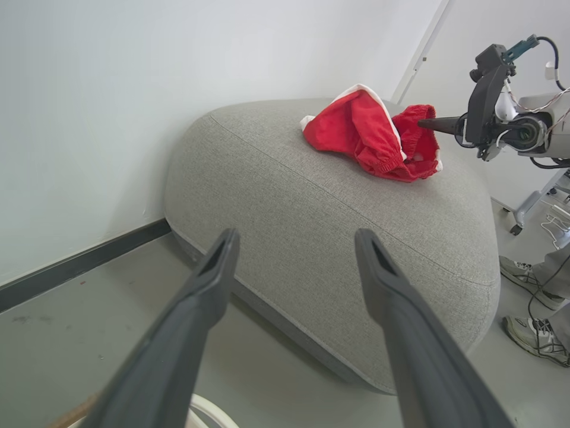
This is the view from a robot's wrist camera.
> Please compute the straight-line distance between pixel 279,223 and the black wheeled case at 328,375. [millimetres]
This image doesn't seem to have a black wheeled case in it.
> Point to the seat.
301,197
